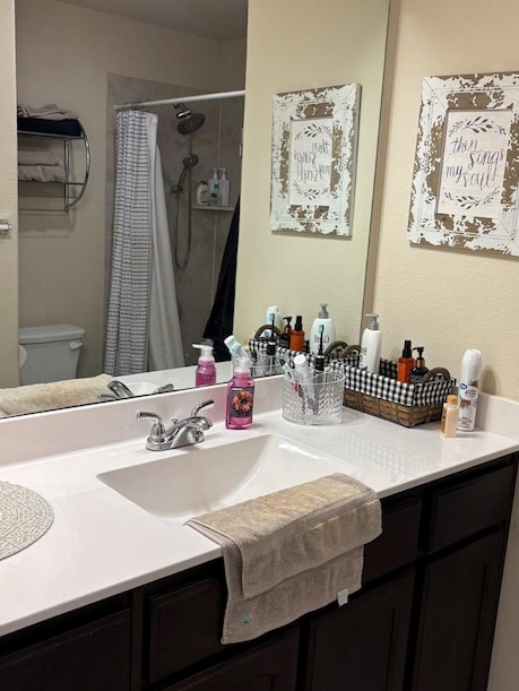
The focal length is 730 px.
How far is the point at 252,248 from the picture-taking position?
78.1 inches

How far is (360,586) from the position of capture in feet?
4.92

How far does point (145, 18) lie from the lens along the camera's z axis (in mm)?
1633

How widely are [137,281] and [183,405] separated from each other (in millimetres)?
342

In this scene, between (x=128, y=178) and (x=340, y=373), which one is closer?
(x=128, y=178)

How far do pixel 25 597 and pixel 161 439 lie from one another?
647mm

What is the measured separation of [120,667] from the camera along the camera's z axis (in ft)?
3.79

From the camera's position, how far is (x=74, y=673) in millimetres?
1101

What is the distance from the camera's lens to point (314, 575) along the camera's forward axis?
1.39m

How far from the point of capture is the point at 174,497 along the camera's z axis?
64.0 inches

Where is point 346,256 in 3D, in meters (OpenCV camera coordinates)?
(0.26, -0.27, 2.18)

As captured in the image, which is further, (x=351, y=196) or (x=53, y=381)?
(x=351, y=196)

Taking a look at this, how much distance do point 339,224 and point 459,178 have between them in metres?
0.38

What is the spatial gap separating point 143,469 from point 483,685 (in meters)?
1.20

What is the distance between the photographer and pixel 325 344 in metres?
2.16

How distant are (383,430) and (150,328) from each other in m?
0.67

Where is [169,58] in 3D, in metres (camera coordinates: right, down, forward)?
(-0.20, -0.65, 1.67)

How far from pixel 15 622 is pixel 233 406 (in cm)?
92

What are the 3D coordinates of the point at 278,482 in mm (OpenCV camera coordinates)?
(47, 330, 1749)

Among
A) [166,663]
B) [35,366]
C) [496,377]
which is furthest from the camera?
[496,377]

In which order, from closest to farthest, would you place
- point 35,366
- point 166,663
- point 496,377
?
point 166,663
point 35,366
point 496,377

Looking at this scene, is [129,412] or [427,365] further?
[427,365]

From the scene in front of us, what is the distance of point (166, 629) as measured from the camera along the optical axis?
3.93 feet
